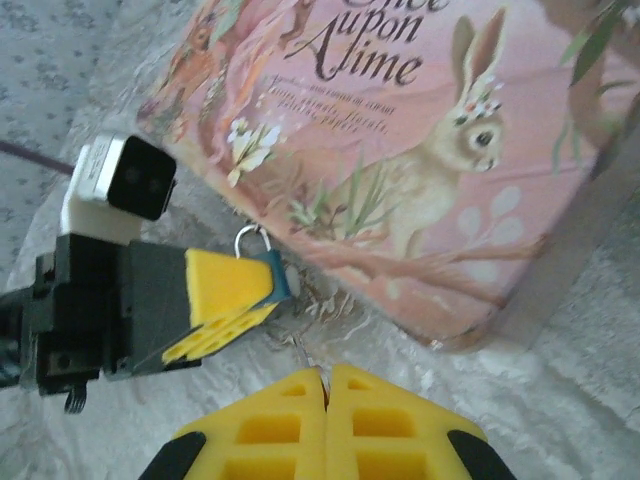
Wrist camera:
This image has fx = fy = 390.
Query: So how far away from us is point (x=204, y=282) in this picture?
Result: 16.7cm
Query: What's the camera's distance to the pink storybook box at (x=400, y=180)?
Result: 13.2cm
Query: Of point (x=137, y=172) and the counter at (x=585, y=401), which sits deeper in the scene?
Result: Point (x=137, y=172)
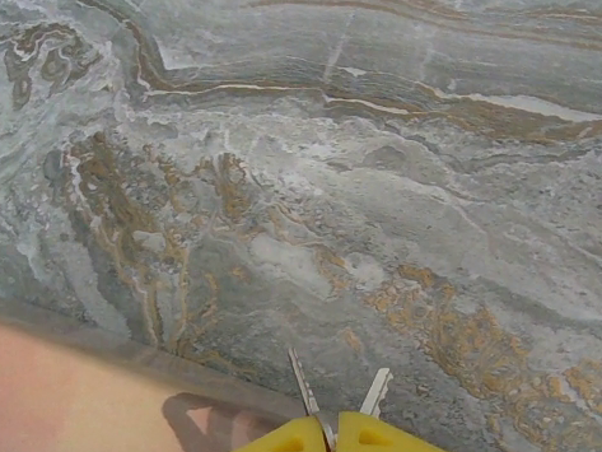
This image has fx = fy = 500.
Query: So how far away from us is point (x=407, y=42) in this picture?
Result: 21.7cm
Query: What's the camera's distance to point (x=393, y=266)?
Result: 19.1cm
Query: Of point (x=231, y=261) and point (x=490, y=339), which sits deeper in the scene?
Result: Point (x=231, y=261)
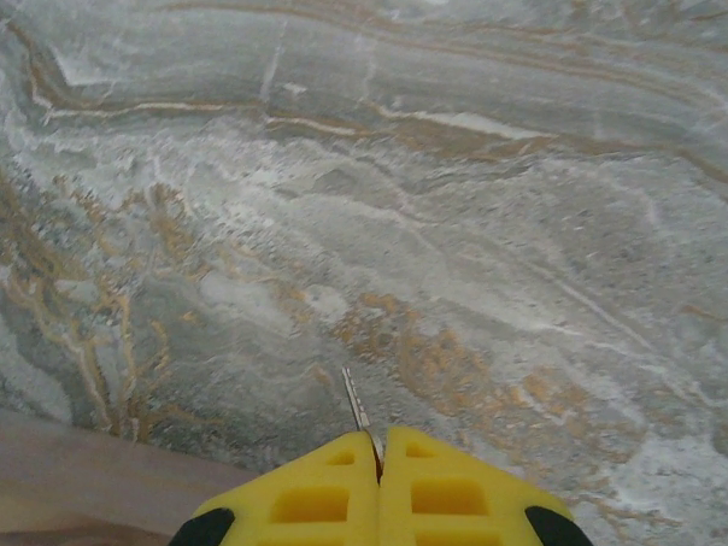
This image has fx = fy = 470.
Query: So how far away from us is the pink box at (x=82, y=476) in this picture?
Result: 16.1cm
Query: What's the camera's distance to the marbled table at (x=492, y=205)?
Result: 18.6cm
